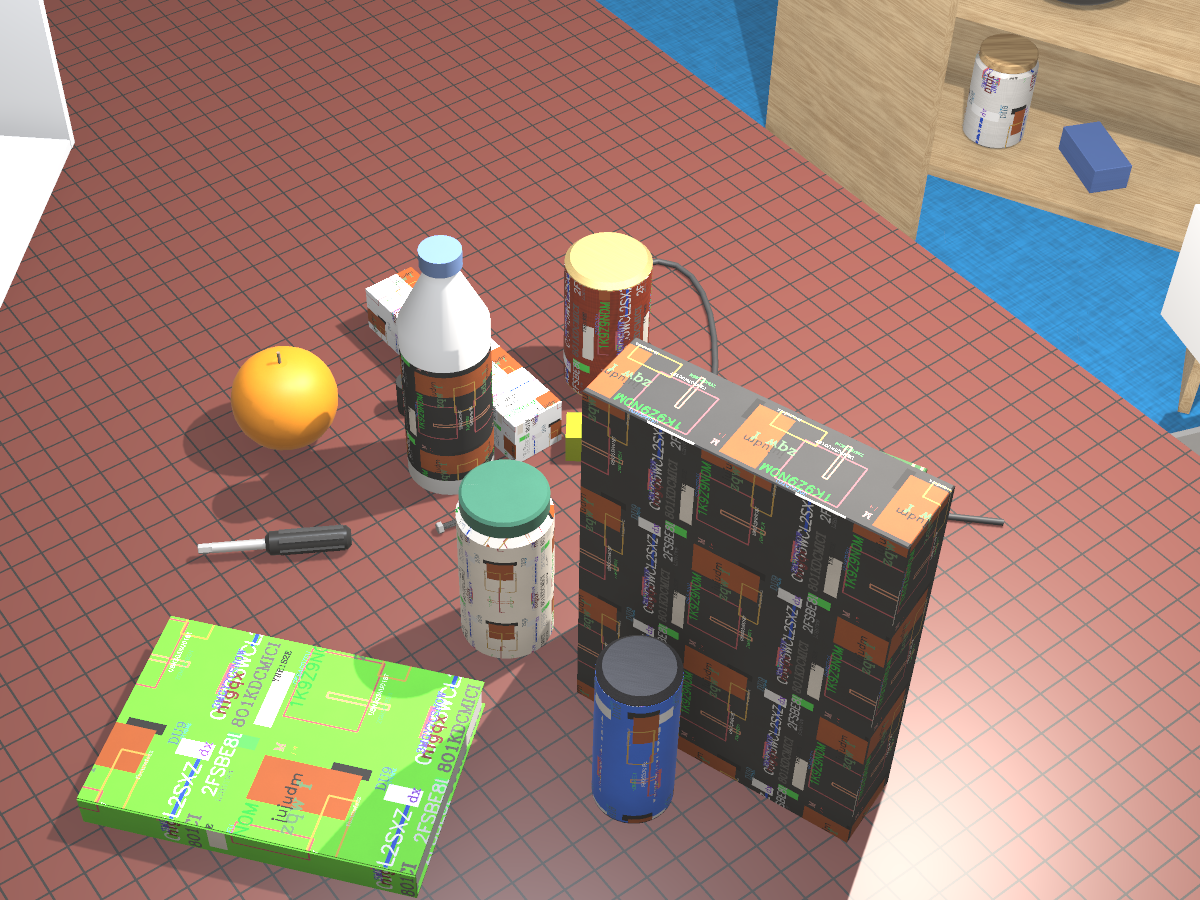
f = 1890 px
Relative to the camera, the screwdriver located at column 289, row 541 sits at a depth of 1.3 meters.
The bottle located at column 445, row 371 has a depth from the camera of 1.3 meters.
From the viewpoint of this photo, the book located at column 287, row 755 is 1.2 meters away.
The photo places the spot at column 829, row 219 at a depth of 1.6 meters.
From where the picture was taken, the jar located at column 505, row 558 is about 1.2 meters away.
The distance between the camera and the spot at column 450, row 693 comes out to 1.2 meters.
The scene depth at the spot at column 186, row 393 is 1.5 meters.
